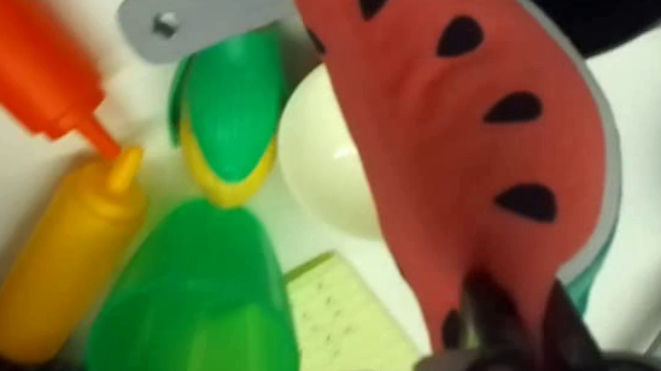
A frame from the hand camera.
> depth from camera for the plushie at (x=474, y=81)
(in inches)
around 7.2 in
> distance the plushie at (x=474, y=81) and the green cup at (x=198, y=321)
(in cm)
around 23.0 cm
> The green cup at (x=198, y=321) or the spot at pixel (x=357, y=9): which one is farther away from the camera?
the green cup at (x=198, y=321)
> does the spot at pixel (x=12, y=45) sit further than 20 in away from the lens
nope
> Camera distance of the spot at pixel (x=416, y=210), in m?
around 0.183 m
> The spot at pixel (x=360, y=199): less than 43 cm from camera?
yep
